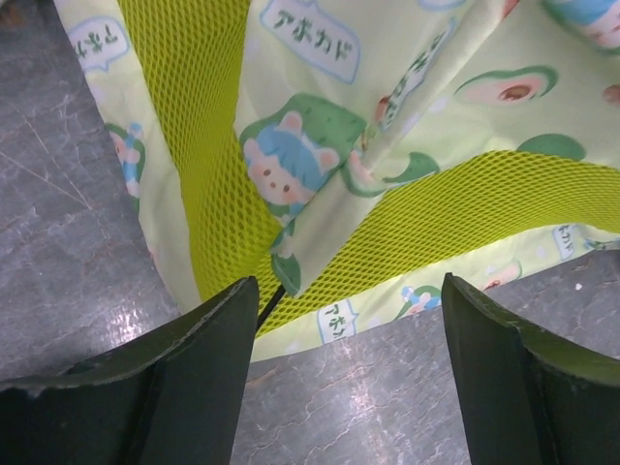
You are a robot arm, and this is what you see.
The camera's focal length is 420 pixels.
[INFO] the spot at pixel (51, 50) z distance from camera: 27 centimetres
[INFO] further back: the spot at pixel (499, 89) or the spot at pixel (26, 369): the spot at pixel (26, 369)
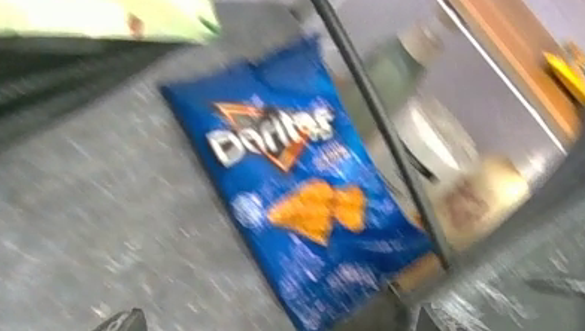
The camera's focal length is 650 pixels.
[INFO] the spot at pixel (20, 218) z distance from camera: 50 centimetres
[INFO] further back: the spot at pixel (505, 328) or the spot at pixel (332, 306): the spot at pixel (332, 306)
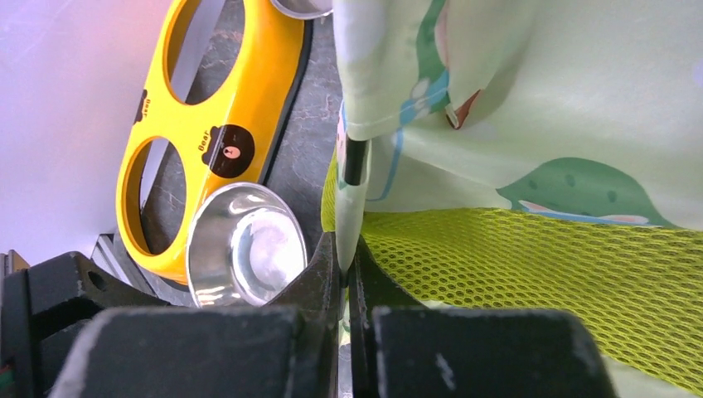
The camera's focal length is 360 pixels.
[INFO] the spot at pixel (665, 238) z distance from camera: 15 centimetres
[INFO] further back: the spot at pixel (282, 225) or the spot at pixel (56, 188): the spot at pixel (56, 188)
